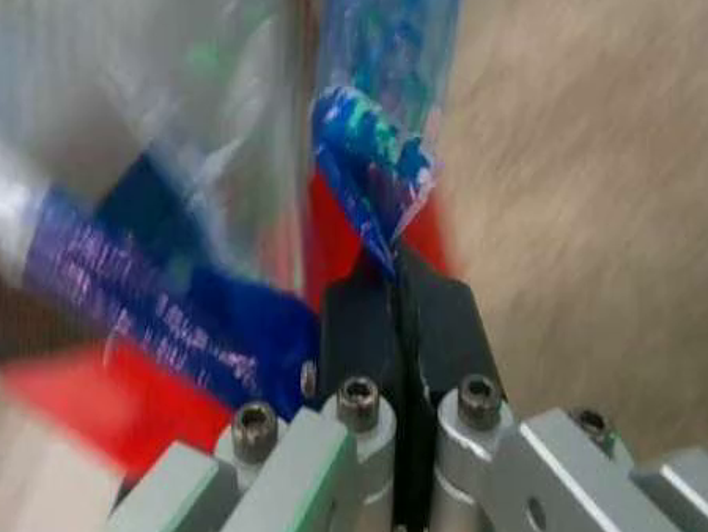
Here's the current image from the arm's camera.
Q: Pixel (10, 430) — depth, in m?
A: 0.386
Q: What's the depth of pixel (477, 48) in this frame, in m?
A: 0.579
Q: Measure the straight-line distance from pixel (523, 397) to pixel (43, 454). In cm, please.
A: 37.9
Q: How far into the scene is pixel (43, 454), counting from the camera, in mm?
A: 411
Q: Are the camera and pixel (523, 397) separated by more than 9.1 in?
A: yes
